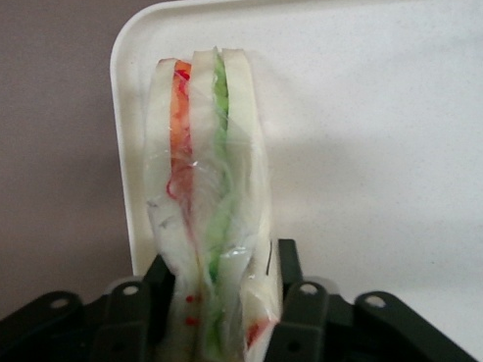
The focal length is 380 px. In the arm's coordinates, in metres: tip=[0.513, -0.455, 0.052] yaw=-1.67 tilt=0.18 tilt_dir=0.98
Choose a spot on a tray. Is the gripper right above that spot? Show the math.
Tray: at (412, 91)
Going straight down, the gripper lands at: (232, 257)
Offset right in the picture ~ 0.083 m
Offset up in the picture ~ 0.071 m
Picture right, in the arm's axes = (cos(yaw), sin(yaw)) = (cos(-1.67), sin(-1.67)) = (-0.099, -0.995)
Picture up, in the arm's axes = (-sin(yaw), cos(yaw)) = (0.995, -0.099)
Move = offset right * picture right + offset up * picture up = 0.083 * (-0.099, -0.995) + 0.071 * (0.995, -0.099) = (0.062, -0.090) m
Goal = tip + move = (0.513, -0.455) + (0.062, -0.090) = (0.575, -0.545) m
Distance to move = sqrt(0.062**2 + (-0.090)**2) = 0.109 m
Lined up (within 0.02 m)? 0.109 >= 0.02, so no
